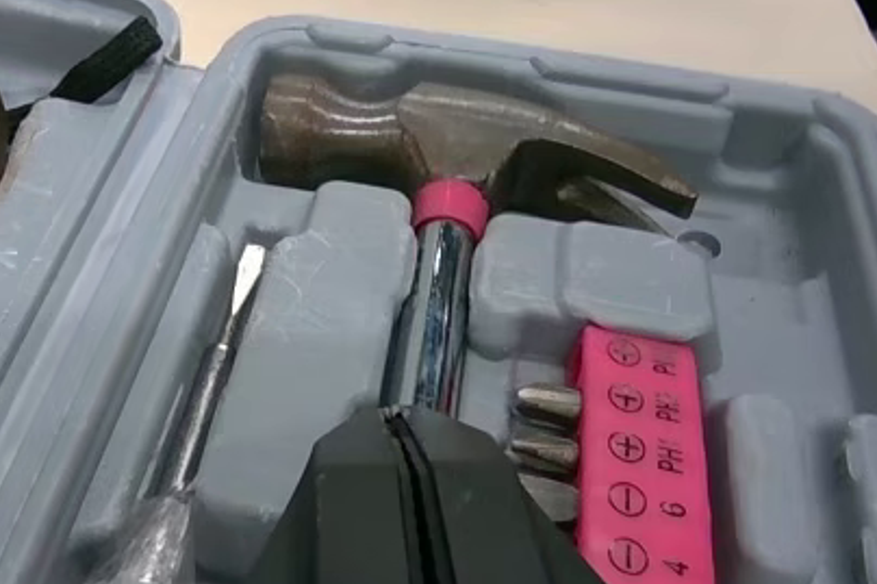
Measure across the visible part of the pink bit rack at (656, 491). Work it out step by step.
Physical size ≈ 1.7 cm
Endpoints: (581, 494), (709, 489)
Size in pixels = √((709 - 581)² + (494 - 489)²) = 128 px
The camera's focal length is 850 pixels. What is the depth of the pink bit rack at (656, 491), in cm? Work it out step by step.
Depth = focal length · physical size / size in pixels = 850 · 1.7 / 128 = 11.3 cm
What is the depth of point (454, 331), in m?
0.127
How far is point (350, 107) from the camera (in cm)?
15.3
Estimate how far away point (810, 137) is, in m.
0.149
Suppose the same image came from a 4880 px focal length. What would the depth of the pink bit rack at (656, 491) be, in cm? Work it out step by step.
Depth = focal length · physical size / size in pixels = 4880 · 1.7 / 128 = 64.8 cm
